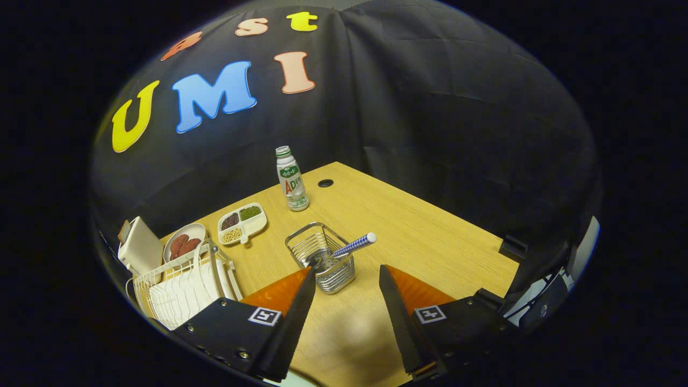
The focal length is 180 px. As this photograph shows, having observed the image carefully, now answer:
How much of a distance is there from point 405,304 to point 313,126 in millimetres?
861

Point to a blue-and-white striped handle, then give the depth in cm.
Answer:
[355, 246], 20.0 cm

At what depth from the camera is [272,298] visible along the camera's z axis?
84 mm

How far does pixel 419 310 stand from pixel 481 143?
68.2 cm

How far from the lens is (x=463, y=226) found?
32.4 cm

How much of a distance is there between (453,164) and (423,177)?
17.9 cm

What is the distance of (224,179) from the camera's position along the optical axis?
59.0 cm

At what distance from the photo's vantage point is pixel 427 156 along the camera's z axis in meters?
0.700

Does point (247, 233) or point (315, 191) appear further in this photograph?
point (315, 191)

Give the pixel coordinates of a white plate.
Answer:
[186, 244]

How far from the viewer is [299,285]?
4.20 inches

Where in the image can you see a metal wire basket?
(321,257)

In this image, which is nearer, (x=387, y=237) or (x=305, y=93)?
(x=387, y=237)

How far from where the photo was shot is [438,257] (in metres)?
0.273

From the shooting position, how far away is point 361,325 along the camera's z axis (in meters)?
0.190

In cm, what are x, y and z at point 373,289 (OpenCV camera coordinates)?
(3.9, 16.3, 24.6)

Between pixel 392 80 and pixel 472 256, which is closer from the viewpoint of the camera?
pixel 472 256

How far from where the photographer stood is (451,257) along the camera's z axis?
266mm

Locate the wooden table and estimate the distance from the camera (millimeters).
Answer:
[419,226], 357 millimeters

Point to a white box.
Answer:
[141,248]

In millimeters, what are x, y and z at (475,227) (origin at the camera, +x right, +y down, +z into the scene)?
(279, 68, 309)

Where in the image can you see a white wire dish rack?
[177,288]

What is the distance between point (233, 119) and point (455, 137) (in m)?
0.882
